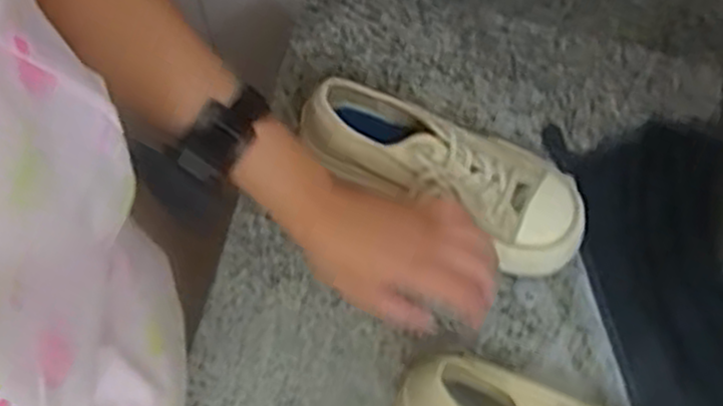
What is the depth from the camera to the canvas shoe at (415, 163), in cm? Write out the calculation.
Edges: (312, 92), (579, 252)
Real size across the line of sight ≈ 26.4 cm
Size in pixels = √((579 − 312)² + (252 − 92)²) = 311 px
Focal length ≈ 790 px
Depth = focal length × real size ÷ size in pixels = 790 × 26.4 ÷ 311 = 67.1 cm
